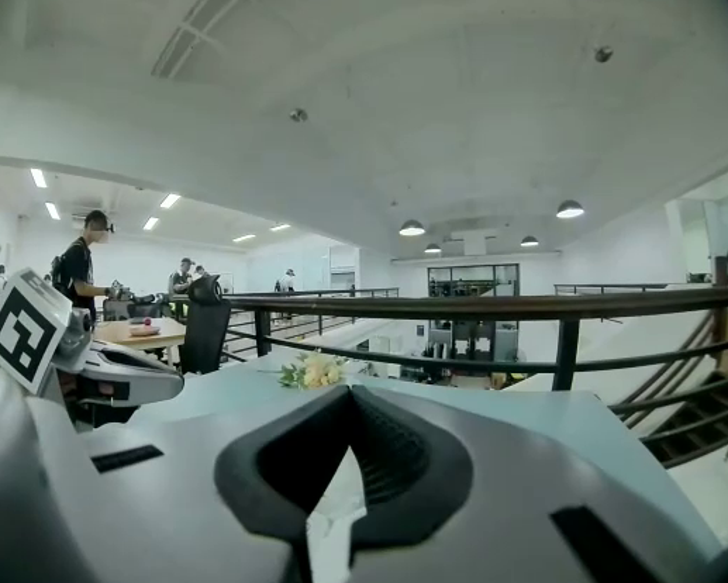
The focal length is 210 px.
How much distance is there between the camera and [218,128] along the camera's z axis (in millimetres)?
1802

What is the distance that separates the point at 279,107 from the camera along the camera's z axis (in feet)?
7.030

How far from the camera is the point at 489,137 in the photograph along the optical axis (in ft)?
8.506

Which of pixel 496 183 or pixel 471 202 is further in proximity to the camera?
pixel 471 202

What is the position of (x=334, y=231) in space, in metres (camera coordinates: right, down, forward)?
(-0.582, -1.186, 4.070)

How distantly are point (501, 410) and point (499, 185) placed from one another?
16.191 ft

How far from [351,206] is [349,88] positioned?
2.408 metres

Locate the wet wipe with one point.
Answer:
(334, 520)

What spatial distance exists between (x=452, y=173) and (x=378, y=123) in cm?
190.6

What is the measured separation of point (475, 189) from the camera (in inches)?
161.20

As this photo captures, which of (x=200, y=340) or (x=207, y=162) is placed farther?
(x=207, y=162)

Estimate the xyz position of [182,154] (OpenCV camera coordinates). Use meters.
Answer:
(-1.937, -1.458, 1.572)

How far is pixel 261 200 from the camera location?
2593mm

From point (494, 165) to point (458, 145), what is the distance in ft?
3.116

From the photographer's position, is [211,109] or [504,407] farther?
[211,109]

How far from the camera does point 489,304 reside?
0.630m

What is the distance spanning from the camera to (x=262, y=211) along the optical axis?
265.6cm

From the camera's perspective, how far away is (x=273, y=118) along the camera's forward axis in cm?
231.4
